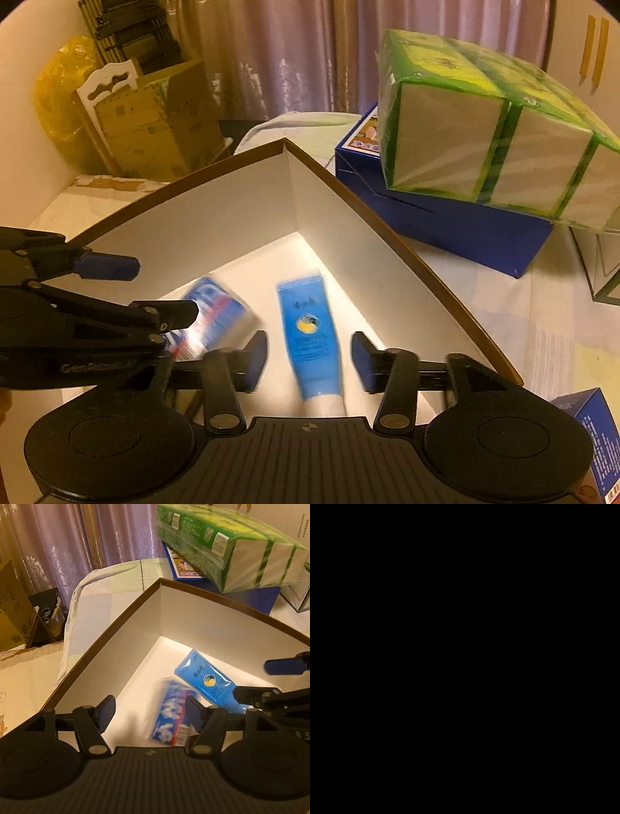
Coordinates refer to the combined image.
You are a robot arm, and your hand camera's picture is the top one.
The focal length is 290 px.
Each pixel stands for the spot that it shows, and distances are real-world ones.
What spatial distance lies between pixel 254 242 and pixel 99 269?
16.3 centimetres

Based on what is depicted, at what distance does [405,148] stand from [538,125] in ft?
0.339

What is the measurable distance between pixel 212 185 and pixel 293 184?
2.92 inches

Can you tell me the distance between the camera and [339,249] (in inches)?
9.27

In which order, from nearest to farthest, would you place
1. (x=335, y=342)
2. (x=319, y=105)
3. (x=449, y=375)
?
(x=449, y=375), (x=335, y=342), (x=319, y=105)

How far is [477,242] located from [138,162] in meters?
1.118

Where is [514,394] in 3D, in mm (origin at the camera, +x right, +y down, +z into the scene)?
(54, 34, 58)

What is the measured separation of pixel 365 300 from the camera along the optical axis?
0.232 meters

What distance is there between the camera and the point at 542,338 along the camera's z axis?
215 mm

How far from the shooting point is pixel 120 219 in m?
0.196

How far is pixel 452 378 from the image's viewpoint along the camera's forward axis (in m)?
0.074

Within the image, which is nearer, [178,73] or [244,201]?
[244,201]

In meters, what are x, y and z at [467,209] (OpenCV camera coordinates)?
(0.140, -0.052, 0.228)

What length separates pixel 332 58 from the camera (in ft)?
3.388

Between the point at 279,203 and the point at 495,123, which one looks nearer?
the point at 495,123

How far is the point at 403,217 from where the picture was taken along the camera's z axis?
0.283 m

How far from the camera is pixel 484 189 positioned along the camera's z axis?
0.194 meters
